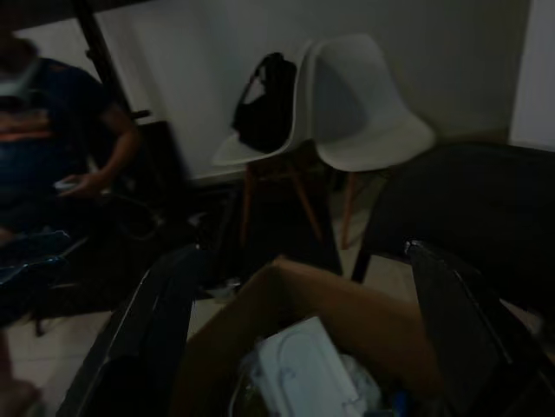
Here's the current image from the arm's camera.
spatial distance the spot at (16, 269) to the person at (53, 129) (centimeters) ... 106.7
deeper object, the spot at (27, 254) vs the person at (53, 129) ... person at (53, 129)
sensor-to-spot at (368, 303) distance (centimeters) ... 43.7
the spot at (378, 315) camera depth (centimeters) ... 43.6
